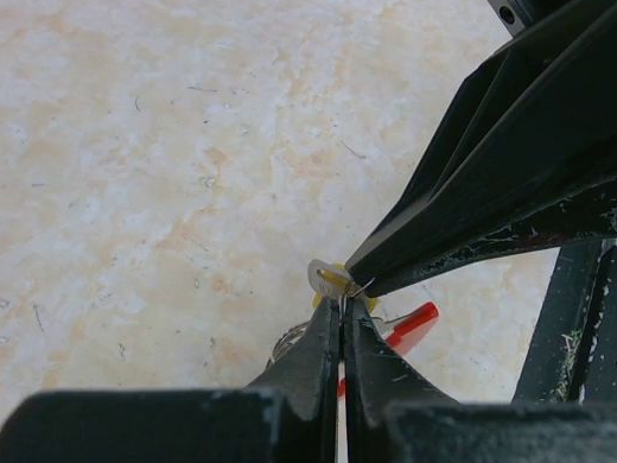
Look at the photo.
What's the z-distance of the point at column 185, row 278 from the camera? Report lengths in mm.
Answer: Somewhere near 316 millimeters.
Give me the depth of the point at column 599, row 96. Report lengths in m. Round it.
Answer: Roughly 0.08 meters from the viewpoint.
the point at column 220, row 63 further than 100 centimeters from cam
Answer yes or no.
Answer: no
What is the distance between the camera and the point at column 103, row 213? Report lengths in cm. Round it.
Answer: Approximately 34 centimeters.
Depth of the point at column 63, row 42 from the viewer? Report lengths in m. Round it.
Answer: Maybe 0.43 meters.
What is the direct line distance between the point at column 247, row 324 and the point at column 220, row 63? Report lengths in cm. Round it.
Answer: My estimate is 26 centimeters.
